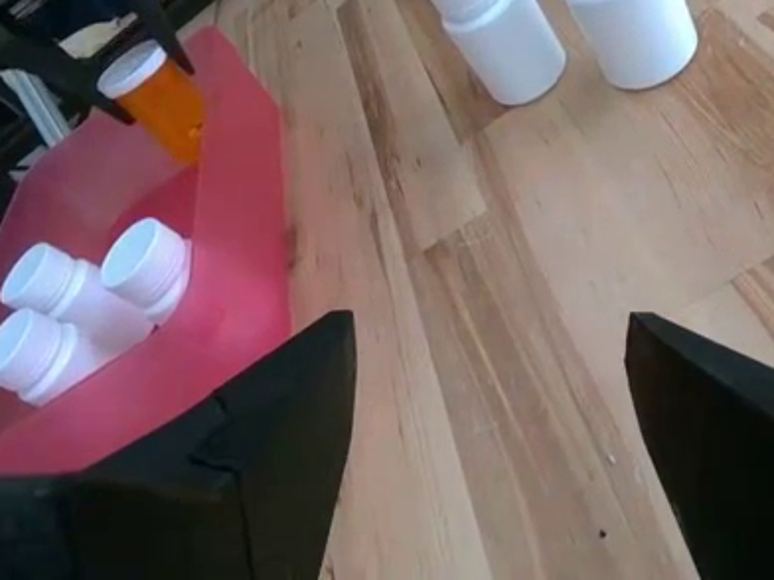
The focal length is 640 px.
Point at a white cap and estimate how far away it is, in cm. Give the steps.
Location: (133, 68)
Endpoints: (103, 94), (158, 46)
Span in pixels = sqrt((158 - 103)^2 + (94 - 46)^2) = 73 px
Real span ≈ 4.1 cm
Distance = focal length * real span / span in pixels = 640 * 4.1 / 73 = 35.9 cm
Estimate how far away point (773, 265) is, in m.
0.196
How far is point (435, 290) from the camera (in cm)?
26.7
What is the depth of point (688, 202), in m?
0.225
